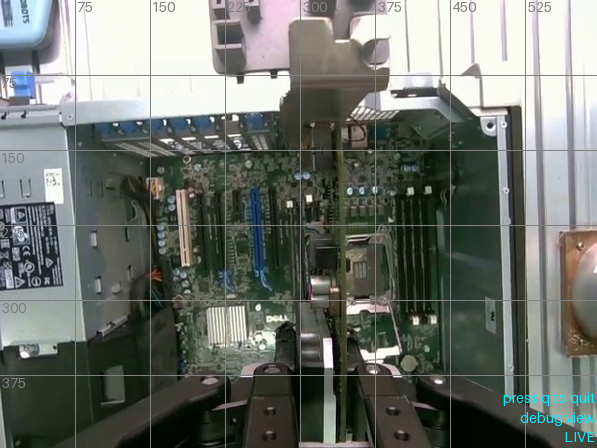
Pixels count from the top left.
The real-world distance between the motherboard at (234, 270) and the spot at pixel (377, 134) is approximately 22.4 cm.
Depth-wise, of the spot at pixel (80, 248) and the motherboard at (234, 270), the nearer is the spot at pixel (80, 248).
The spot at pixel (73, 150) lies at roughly 27.7 cm from the camera.
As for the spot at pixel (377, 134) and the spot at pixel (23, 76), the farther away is the spot at pixel (377, 134).
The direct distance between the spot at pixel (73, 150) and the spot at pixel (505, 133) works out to 32.8 cm.
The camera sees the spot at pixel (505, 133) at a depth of 27.5 cm.
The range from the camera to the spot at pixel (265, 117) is 30.6 cm.
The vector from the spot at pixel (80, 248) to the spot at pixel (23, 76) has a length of 13.6 cm.
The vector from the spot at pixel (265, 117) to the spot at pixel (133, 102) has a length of 10.1 cm.
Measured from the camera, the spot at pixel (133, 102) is 26.7 cm away.
